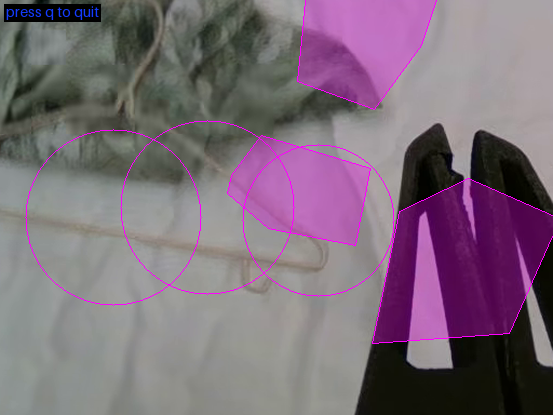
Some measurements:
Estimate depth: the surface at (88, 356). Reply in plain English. Estimated at 58.7 centimeters.
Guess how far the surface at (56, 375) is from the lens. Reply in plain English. Depth: 58.5 centimeters.
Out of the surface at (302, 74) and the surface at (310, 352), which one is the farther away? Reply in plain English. The surface at (302, 74).
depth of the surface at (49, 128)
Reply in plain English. 65.1 centimeters.
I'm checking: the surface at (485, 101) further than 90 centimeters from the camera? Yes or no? no
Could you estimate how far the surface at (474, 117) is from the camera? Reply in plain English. Estimated at 62.8 centimeters.
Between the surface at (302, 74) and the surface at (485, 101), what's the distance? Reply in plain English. They're about 17.4 centimeters apart.
